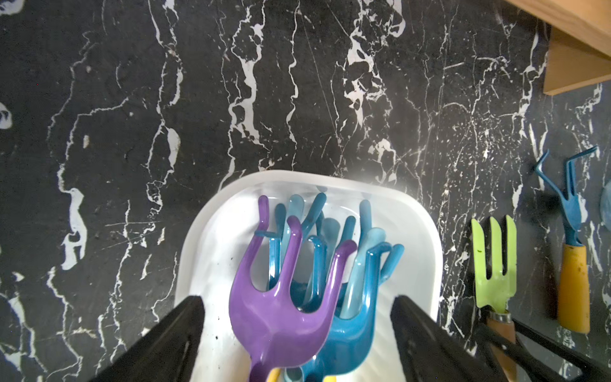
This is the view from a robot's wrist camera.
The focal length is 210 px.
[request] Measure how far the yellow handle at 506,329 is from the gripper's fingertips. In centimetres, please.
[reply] 28.2 cm.
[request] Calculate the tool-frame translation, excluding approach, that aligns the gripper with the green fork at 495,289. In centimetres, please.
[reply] Right 22.0 cm; down 11.7 cm.
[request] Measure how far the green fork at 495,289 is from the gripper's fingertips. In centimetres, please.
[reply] 26.9 cm.
